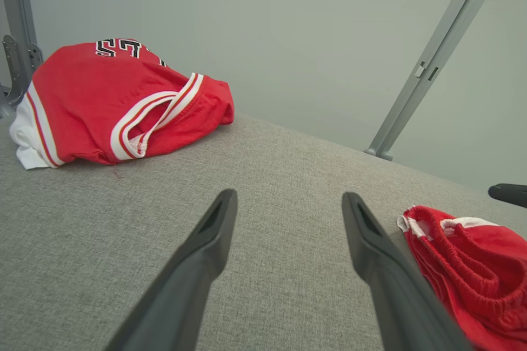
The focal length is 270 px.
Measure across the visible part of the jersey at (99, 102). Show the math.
Physical size ≈ 21.7 cm
Edges: (15, 117), (224, 82)
Size in pixels = sqrt((224 - 15)^2 + (117 - 82)^2) = 212 px
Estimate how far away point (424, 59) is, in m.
0.609
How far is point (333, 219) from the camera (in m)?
0.264
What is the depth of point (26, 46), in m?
0.565
